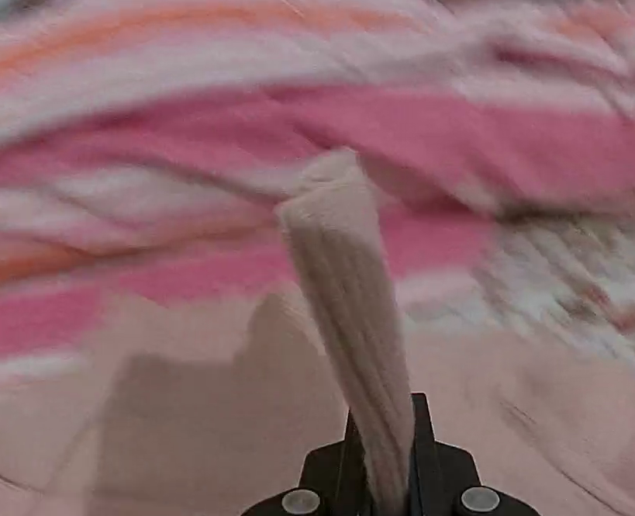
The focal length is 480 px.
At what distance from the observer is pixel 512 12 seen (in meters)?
0.352

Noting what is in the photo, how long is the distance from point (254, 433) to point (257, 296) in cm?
10.6

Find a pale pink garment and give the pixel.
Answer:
(253, 446)

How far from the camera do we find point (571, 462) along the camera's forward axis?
0.633 feet

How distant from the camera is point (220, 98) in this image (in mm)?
288

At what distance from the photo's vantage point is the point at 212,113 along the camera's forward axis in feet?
0.949

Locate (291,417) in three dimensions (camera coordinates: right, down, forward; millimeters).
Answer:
(-15, 81, 233)

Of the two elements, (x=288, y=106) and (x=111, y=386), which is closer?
(x=111, y=386)

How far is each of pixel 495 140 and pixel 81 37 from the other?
30.7 centimetres

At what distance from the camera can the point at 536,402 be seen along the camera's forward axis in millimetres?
231

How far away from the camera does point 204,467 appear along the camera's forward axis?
216 mm

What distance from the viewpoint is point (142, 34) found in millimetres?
288

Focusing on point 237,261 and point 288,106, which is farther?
point 237,261

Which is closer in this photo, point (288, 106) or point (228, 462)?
point (228, 462)

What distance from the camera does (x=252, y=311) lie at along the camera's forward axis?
0.974ft

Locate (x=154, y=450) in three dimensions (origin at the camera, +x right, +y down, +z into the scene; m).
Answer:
(-0.088, 0.098, 0.226)

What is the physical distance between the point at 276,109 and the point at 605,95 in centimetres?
25.1

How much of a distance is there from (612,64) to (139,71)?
1.145ft
